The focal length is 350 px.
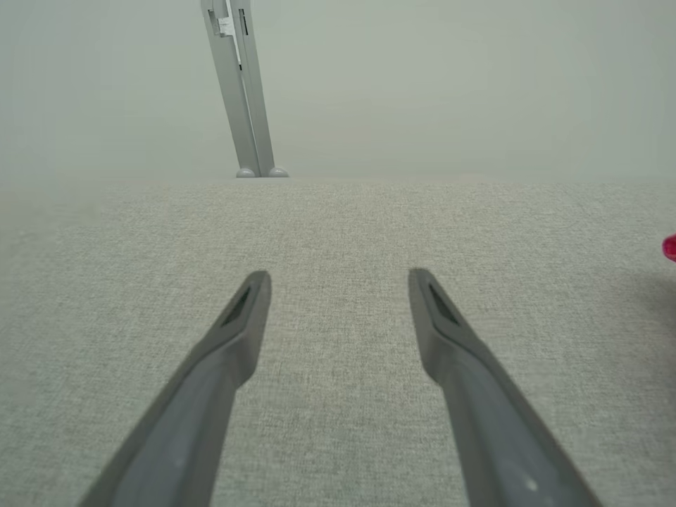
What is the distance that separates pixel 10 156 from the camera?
0.719 metres

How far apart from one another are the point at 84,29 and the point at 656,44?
903 mm

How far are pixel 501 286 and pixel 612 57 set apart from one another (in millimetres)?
532

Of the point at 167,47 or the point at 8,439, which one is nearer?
the point at 8,439

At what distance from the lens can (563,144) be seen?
60.2 centimetres

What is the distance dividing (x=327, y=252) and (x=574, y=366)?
0.160 meters

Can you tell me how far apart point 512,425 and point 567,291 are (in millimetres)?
193

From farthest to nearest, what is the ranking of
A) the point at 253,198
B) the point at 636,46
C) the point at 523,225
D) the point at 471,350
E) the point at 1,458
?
the point at 636,46, the point at 253,198, the point at 523,225, the point at 1,458, the point at 471,350

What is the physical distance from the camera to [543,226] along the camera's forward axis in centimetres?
27.8

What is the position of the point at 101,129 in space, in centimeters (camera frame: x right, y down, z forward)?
(-46.9, -24.7, 66.6)

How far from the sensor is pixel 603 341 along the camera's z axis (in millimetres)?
191

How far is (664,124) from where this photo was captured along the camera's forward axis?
567 mm

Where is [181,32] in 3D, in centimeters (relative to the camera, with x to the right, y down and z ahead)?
(-25.6, -36.2, 55.1)

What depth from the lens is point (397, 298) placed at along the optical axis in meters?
0.217

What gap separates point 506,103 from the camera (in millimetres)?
574

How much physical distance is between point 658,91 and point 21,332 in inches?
32.70

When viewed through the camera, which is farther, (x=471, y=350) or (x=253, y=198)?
(x=253, y=198)

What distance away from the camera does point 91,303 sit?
0.220 metres

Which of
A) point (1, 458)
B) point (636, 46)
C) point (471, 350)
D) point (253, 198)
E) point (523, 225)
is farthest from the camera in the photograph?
point (636, 46)

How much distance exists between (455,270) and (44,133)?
85.6 cm

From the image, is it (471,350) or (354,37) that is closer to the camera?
(471,350)

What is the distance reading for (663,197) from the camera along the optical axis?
1.047 ft

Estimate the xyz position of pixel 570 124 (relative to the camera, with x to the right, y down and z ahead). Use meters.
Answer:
(0.385, -0.215, 0.582)
